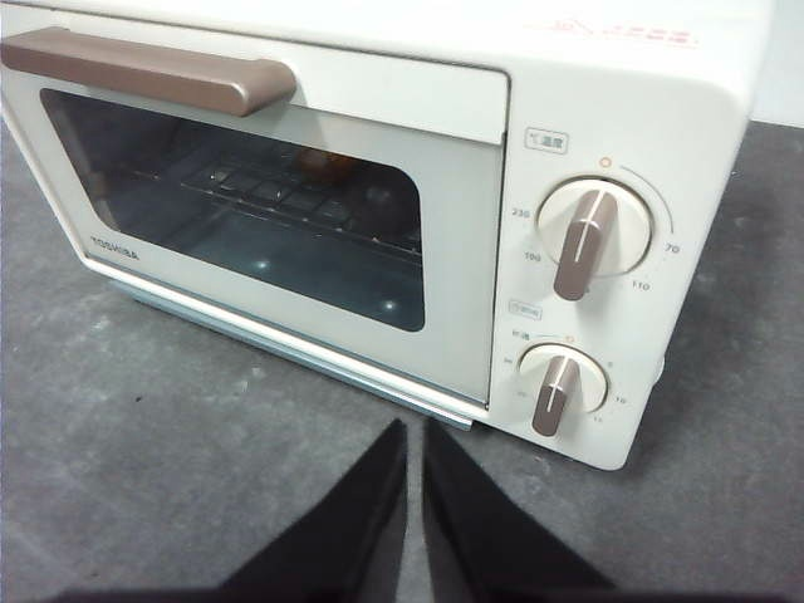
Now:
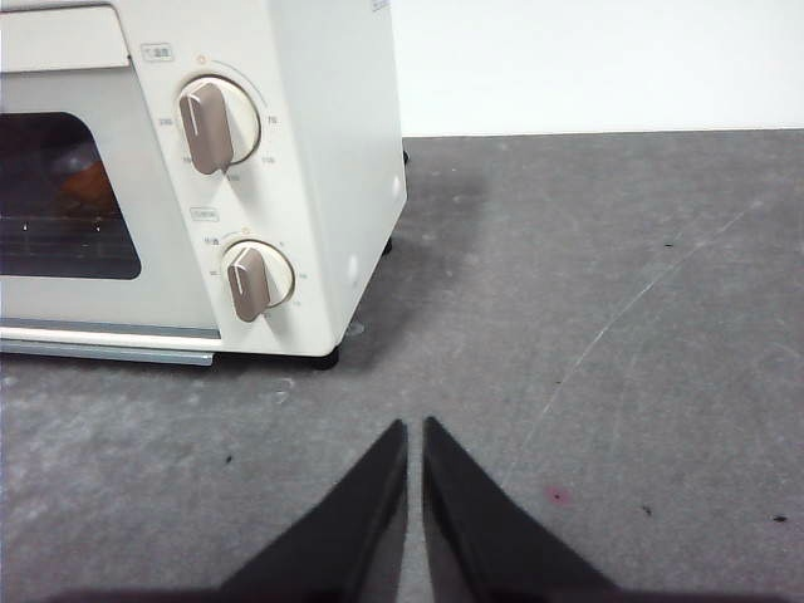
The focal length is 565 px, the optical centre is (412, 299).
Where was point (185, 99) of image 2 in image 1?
[580, 224]
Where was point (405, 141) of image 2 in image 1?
hidden
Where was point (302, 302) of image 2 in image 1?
[605, 420]
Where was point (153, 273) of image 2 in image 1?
[435, 333]
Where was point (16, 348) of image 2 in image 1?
[269, 345]
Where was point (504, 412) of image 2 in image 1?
out of view
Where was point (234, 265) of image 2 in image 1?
[552, 385]
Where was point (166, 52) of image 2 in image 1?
[559, 143]
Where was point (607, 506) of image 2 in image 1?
out of view
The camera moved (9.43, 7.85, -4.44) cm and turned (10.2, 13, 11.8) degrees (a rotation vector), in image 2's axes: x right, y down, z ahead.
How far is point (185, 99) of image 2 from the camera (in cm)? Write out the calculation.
Match in image 1: (580, 224)
Lens distortion: small
With the camera's turn undone = (580, 224) rotated by (-10.2, -13, -11.8) degrees = (439, 307)
Disparity in x = 439 − 185 = 254 px
Pixels from centre = 439 − 412 = 27 px
Depth = (focal length × move right − pixels from centre × move ahead) ÷ disparity = (565 × 9.43 − 27 × (-4.44)) ÷ 254 = (5327.95 − (-119.88)) ÷ 254 = 5447.83 ÷ 254 = 21.4 cm
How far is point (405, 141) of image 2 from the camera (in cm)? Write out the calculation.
Match in image 1: hidden, so can't triangulate
Depth by eye ≈ 68.0 cm
